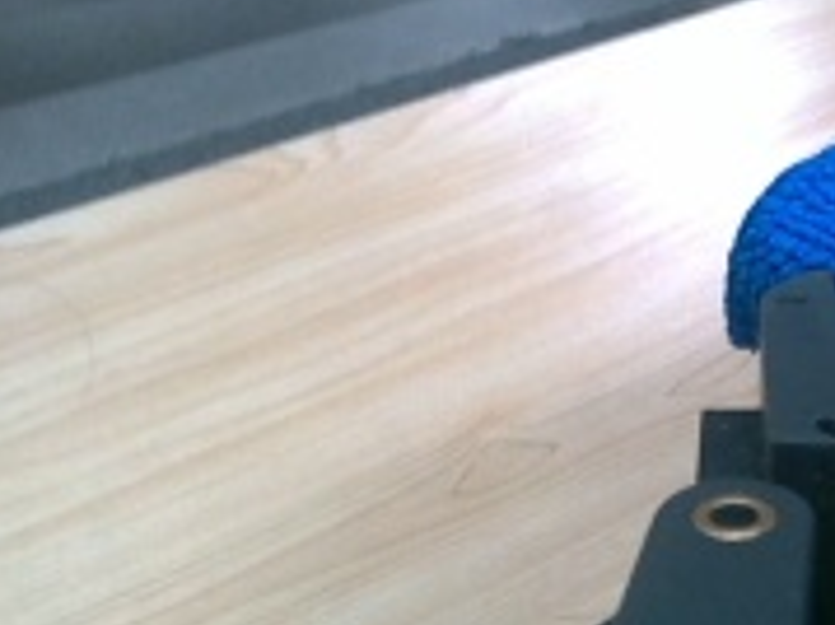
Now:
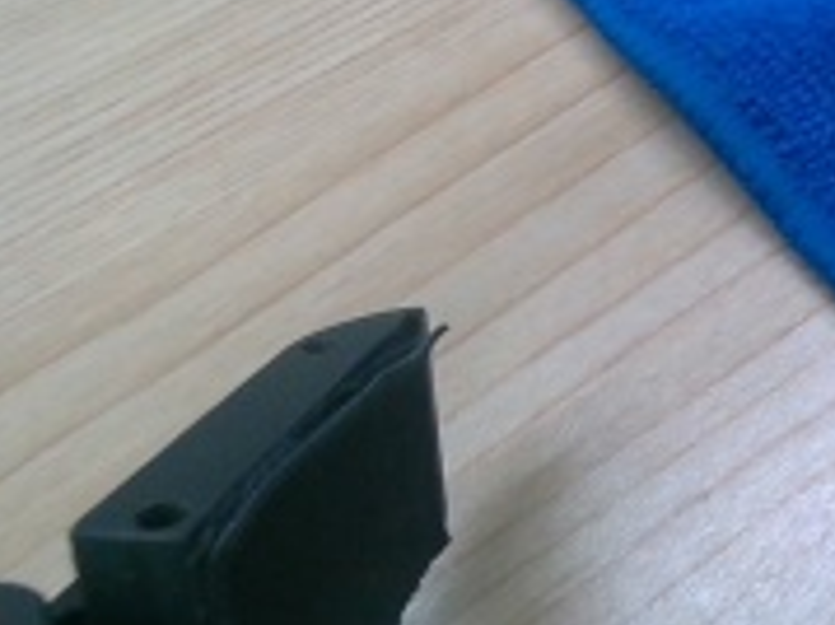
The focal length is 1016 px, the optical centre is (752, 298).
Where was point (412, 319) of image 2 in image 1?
on the gripper
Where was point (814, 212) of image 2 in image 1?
out of view
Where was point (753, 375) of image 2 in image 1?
out of view
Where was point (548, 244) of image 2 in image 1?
out of view
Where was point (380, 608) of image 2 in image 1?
on the gripper
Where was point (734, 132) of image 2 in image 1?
out of view
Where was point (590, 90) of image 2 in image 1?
out of view
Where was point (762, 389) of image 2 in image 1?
out of view
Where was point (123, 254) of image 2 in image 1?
out of view
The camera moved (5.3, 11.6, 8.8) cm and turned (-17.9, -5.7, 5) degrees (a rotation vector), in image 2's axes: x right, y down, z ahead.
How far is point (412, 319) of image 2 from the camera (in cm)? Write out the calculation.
Match in image 1: it moves with the camera, so can't triangulate
Depth ≈ 8.7 cm
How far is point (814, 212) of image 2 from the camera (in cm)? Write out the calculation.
Match in image 1: out of view, so can't triangulate
Depth ≈ 12.2 cm
